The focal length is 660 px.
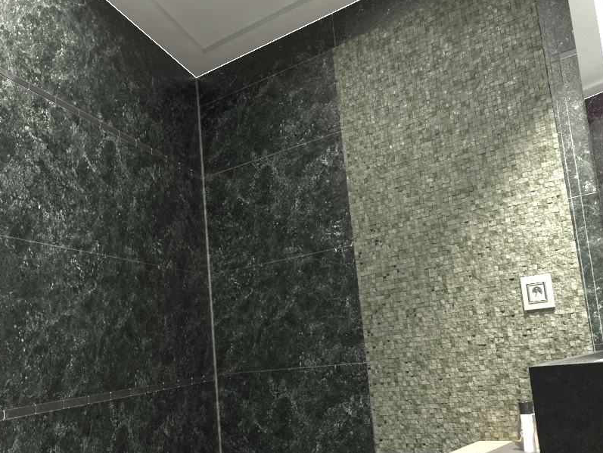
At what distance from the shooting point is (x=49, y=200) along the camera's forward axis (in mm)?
2502

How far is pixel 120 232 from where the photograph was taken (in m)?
2.94

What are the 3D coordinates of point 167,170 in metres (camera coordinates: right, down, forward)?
(-0.68, -0.29, 3.47)

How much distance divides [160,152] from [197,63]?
0.69 metres

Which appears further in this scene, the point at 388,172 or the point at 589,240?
the point at 388,172

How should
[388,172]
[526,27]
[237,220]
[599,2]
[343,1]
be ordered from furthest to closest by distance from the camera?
[237,220] → [343,1] → [388,172] → [526,27] → [599,2]

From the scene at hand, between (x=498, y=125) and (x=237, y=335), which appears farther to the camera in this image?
(x=237, y=335)

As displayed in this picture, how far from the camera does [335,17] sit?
330 cm

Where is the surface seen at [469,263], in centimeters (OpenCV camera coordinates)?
(70, 16, 269)

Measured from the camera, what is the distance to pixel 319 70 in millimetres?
3346

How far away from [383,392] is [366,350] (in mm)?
206

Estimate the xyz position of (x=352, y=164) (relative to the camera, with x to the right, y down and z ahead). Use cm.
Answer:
(25, -29, 315)

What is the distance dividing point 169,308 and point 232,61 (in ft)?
4.74

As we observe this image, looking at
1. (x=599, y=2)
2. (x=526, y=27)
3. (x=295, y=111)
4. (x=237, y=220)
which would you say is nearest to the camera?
(x=599, y=2)

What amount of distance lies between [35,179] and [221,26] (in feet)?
4.70

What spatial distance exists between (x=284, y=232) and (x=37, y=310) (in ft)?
4.48

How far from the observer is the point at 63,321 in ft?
8.14

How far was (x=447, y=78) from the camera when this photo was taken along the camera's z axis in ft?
9.30

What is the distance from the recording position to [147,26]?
133 inches

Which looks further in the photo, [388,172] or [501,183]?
[388,172]

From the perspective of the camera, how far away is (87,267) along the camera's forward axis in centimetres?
267

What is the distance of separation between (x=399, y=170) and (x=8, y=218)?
1.57 meters

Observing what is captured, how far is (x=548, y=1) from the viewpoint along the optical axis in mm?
2549
